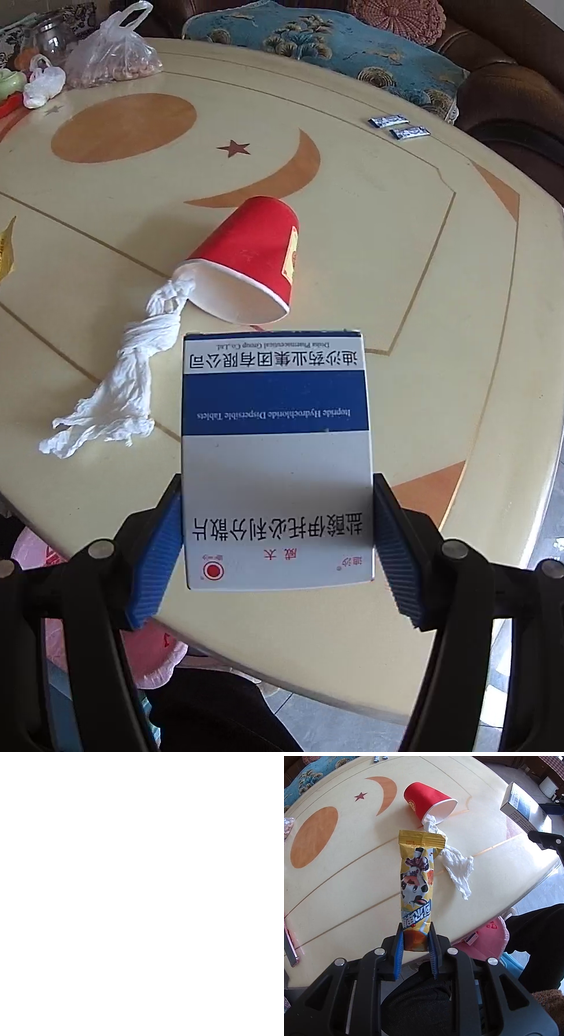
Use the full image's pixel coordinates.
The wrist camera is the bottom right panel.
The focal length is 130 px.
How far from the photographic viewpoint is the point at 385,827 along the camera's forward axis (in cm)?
23.5

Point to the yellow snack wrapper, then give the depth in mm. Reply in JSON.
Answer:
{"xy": [416, 885], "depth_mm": 101}

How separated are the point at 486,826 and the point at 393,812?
0.664 ft

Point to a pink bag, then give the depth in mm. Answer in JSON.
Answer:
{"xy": [487, 939], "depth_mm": 510}

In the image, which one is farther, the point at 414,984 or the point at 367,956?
the point at 414,984

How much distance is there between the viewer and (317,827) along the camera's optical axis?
0.241 m

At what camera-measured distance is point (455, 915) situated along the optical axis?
0.220 m

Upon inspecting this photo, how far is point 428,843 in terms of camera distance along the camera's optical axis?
0.335ft

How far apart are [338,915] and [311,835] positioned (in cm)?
25.2

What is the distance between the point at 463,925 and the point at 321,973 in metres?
0.345

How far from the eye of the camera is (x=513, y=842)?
23.2 centimetres

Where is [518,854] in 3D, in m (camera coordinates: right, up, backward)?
(0.211, 0.091, -0.230)

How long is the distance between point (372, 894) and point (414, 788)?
8.58 inches

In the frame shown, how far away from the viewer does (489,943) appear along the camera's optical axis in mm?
480

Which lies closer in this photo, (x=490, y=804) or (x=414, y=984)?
(x=490, y=804)

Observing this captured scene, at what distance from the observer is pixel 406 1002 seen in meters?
0.290

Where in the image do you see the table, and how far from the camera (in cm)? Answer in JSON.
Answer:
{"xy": [351, 889], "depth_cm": 22.5}

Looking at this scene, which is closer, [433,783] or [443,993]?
[433,783]

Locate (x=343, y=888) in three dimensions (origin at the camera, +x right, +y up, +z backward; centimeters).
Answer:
(-15.6, 1.5, -22.5)

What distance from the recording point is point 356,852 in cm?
23.1
